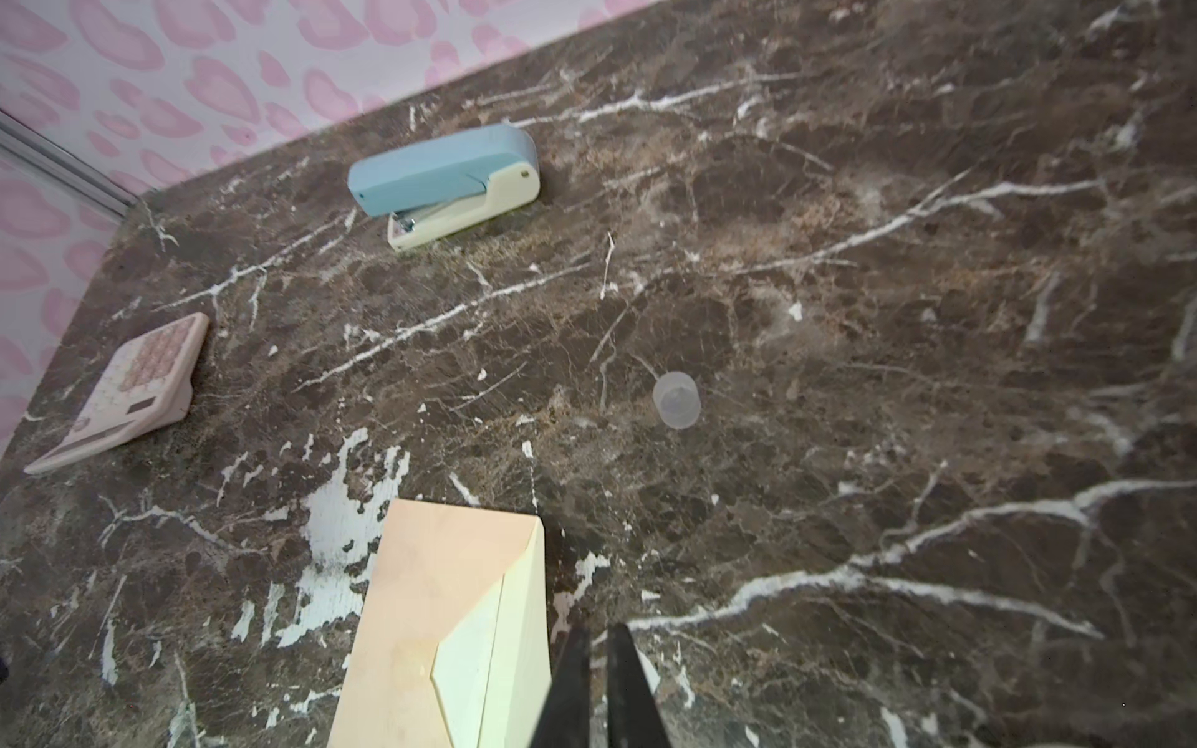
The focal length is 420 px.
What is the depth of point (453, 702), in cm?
23.2
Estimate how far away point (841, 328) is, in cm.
24.7
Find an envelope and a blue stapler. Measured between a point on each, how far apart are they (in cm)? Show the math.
Envelope: at (446, 679), depth ~ 23.8 cm
Blue stapler: at (442, 182), depth ~ 33.5 cm
Offset in the image plane ~ 30.7 cm
Depth offset = 33.5 - 23.8 = 9.7 cm
Distance = sqrt(offset in the image plane**2 + depth offset**2) = sqrt(30.7**2 + 9.7**2) = 32.2 cm
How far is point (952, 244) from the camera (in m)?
0.246
